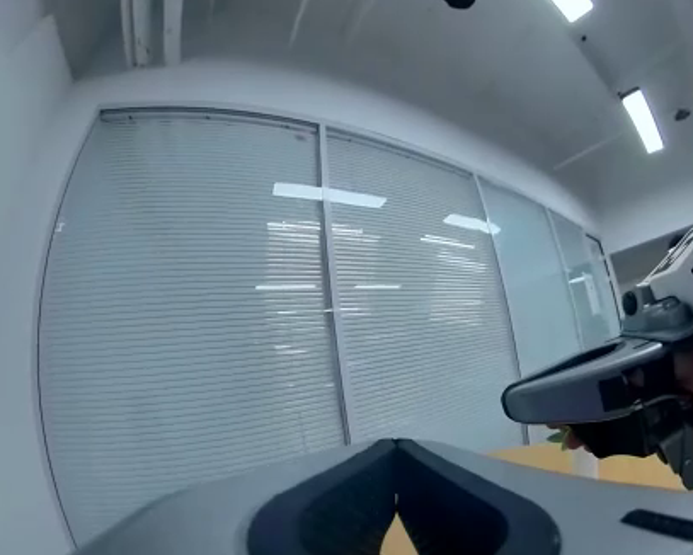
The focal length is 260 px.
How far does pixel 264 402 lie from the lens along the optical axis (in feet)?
2.618

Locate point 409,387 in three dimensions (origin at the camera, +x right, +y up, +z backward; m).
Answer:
(0.254, -0.456, -0.976)

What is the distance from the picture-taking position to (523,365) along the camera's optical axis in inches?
48.75

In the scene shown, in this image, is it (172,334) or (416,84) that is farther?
(416,84)

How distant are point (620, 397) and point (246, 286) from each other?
3.176ft

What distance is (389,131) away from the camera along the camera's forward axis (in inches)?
56.13

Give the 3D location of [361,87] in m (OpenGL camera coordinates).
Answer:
(0.057, 1.201, -1.476)

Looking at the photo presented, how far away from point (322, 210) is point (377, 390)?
0.782 m

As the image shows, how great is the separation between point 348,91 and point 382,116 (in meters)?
0.257

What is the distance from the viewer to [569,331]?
1552 millimetres

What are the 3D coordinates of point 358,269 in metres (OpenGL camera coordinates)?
(0.048, 0.033, -1.074)

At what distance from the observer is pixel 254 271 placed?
0.937 m

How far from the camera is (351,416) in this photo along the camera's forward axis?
0.848 meters

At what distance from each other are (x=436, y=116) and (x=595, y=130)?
7.331 feet

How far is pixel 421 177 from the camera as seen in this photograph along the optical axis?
1.396 meters

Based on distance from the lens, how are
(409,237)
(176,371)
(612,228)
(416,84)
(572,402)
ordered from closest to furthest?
1. (572,402)
2. (176,371)
3. (409,237)
4. (416,84)
5. (612,228)

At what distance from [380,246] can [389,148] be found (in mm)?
626

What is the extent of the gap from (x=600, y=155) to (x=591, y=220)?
91.4cm

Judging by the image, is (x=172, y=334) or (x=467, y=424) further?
(x=467, y=424)

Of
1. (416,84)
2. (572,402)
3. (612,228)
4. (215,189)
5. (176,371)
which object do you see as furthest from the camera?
(612,228)

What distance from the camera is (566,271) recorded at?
177.9 cm

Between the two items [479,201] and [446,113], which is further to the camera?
[446,113]

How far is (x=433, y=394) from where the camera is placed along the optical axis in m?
1.001
